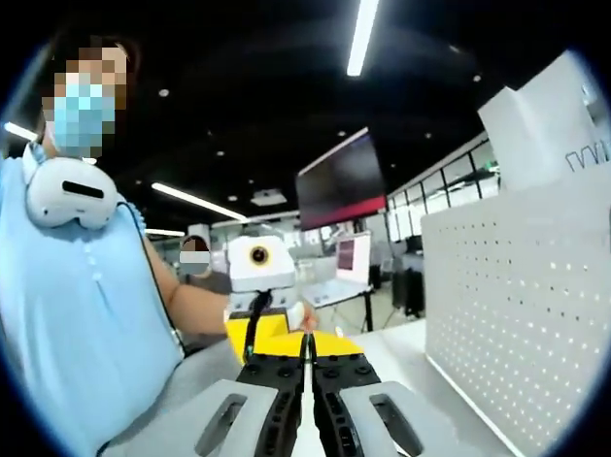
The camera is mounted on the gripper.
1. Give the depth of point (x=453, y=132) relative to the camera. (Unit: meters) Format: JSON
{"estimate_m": 2.53}
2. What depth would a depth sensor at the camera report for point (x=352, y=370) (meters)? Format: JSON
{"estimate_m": 0.06}
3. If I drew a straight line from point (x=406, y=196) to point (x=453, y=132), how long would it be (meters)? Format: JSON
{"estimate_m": 2.56}
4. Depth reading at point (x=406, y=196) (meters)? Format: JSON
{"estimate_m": 4.96}
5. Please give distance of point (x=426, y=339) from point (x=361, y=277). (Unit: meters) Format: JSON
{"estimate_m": 0.47}
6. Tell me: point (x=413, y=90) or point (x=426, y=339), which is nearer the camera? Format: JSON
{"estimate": "point (x=426, y=339)"}
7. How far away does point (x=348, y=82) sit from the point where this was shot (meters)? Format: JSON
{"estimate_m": 1.78}
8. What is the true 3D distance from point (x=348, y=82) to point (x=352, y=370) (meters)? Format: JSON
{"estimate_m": 2.40}
